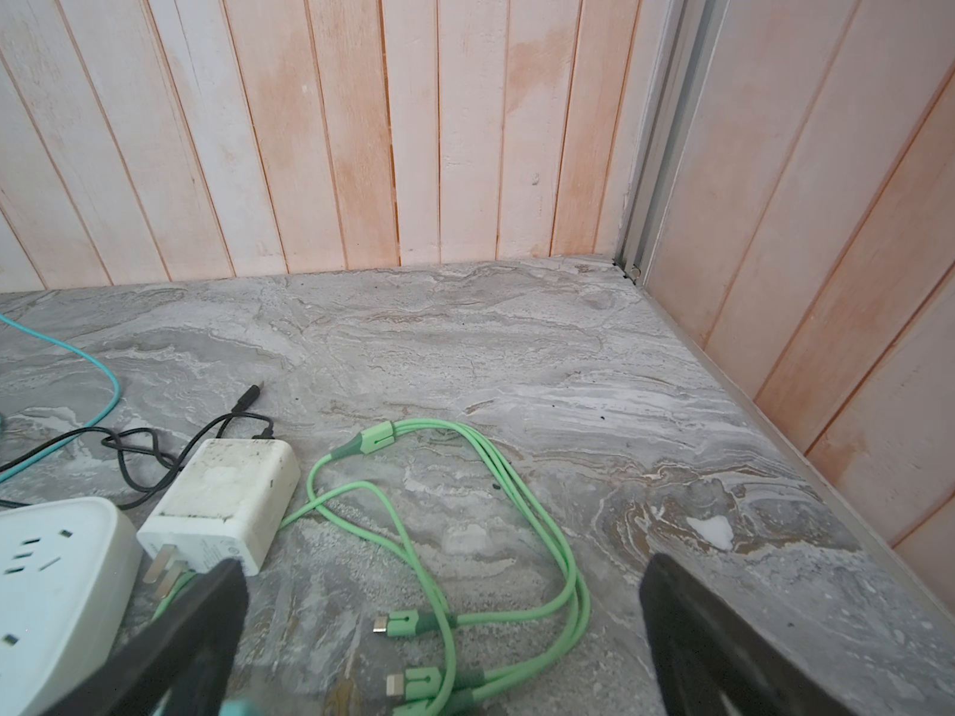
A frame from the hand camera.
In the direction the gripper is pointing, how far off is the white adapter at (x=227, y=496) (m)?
about 0.085 metres

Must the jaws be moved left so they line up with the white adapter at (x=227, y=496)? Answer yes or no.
yes

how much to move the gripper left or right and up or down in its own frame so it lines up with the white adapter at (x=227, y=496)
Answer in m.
left: 0.101 metres, down: 0.062 metres

